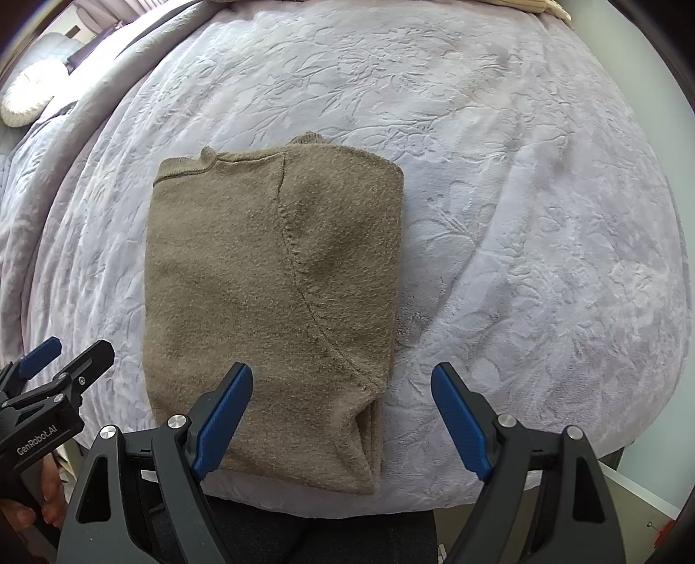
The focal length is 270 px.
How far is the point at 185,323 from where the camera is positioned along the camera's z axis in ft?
0.615

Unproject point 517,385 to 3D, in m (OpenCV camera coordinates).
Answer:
(0.145, 0.073, 0.177)

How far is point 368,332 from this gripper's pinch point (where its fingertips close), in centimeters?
5.7

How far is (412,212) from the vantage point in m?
0.205

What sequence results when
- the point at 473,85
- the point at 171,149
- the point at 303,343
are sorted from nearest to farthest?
1. the point at 303,343
2. the point at 473,85
3. the point at 171,149

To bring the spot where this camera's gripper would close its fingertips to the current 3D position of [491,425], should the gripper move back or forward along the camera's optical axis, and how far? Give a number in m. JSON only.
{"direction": "back", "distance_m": 0.063}

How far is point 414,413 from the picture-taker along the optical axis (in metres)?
0.181

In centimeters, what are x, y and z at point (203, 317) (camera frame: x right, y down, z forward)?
(-10.7, 1.6, 18.9)

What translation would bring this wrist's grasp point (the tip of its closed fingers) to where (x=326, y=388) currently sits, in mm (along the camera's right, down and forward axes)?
(-11, 28, 51)

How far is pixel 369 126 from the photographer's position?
0.221 metres

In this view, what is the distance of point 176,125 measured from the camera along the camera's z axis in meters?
0.252

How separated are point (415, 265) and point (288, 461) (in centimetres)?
17.7

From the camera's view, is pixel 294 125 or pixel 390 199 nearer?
pixel 390 199

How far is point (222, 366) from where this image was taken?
0.598 feet

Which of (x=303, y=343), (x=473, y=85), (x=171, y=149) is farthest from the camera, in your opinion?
(x=171, y=149)

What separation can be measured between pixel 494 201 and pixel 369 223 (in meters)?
0.123

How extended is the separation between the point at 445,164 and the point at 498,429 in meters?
0.222

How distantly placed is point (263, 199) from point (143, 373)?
223 millimetres

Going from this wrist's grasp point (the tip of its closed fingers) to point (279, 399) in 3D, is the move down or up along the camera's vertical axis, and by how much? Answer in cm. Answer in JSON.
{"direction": "down", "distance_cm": 3.7}

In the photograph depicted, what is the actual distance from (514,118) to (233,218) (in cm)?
31.5

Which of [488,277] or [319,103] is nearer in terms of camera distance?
[488,277]

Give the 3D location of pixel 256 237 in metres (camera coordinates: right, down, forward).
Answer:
(-0.063, -0.044, 0.190)

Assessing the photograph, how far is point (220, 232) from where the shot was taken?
193mm

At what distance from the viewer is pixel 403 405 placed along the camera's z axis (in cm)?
18.4

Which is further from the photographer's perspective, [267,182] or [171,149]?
[171,149]

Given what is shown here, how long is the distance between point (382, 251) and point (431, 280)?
46 millimetres

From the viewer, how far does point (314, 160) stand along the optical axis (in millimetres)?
189
